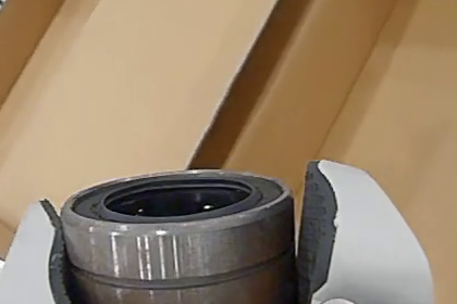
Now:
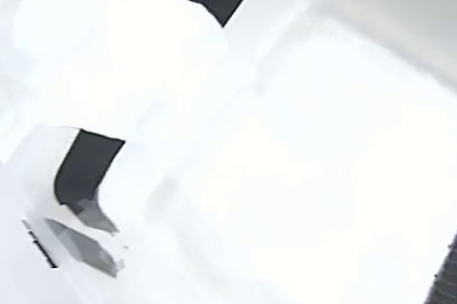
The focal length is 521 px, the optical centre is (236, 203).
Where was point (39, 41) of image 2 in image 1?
out of view
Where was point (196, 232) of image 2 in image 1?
out of view
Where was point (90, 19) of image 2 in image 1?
out of view
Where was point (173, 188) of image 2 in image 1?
out of view
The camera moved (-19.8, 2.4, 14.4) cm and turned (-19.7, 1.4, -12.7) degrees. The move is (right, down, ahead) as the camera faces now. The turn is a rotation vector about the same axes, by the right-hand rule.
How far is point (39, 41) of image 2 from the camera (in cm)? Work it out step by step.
Match in image 1: out of view, so can't triangulate
Depth by eye ≈ 42.2 cm
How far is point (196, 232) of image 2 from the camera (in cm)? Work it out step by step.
Match in image 1: out of view, so can't triangulate
Depth by eye ≈ 32.3 cm
